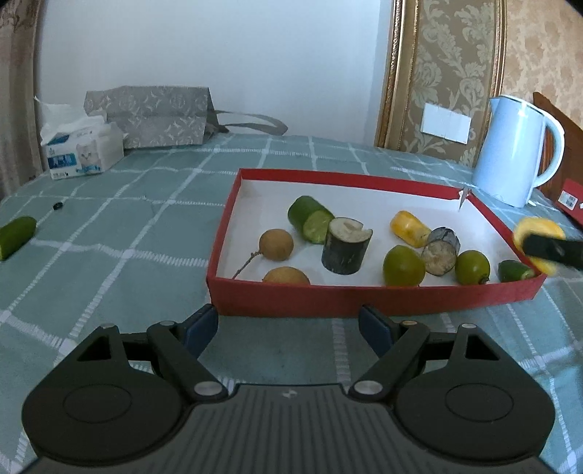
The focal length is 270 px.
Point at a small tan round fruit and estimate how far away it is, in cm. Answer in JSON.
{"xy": [288, 275], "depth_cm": 17.3}
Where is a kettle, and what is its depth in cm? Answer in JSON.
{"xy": [507, 168], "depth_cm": 42.1}
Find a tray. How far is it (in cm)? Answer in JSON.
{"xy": [259, 199], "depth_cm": 30.5}
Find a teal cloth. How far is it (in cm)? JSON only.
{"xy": [122, 255], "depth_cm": 21.0}
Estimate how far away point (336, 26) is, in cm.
58.1
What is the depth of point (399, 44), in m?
0.524
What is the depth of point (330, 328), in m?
0.171
